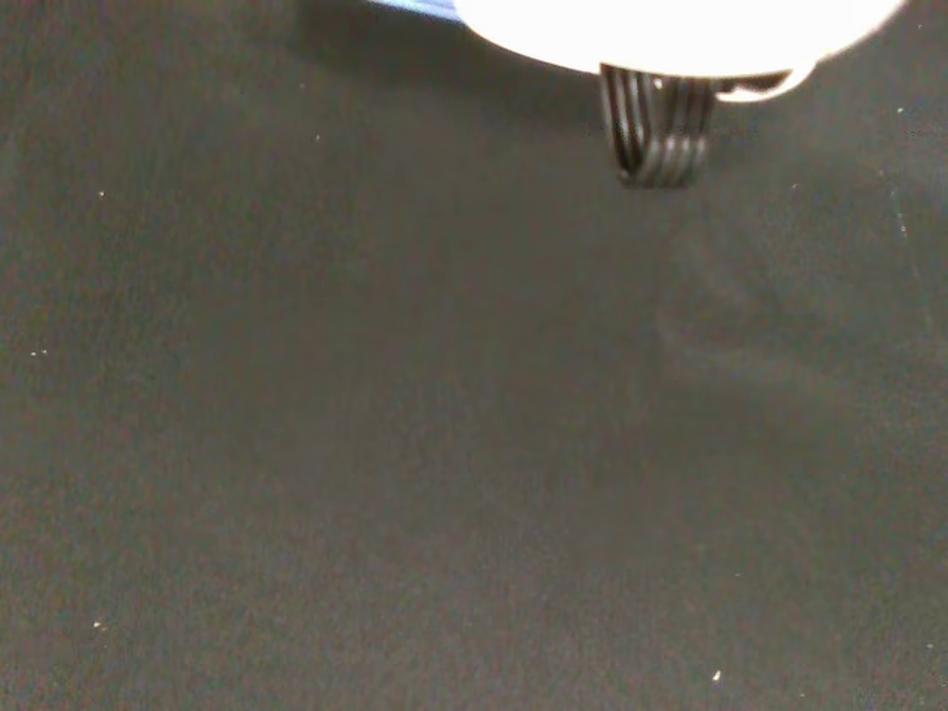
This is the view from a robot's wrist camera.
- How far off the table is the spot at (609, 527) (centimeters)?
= 0.0
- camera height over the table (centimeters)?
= 31.0
